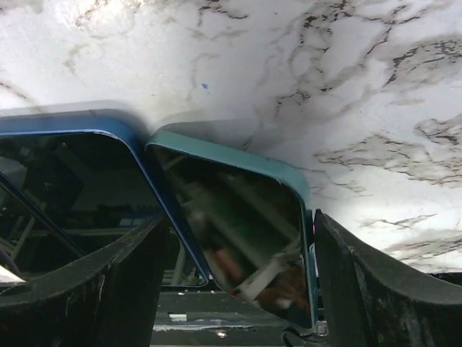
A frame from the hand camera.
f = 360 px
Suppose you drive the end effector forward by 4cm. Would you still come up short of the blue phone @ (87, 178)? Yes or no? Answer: no
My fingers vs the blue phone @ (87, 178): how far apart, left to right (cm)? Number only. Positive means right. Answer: -6.9
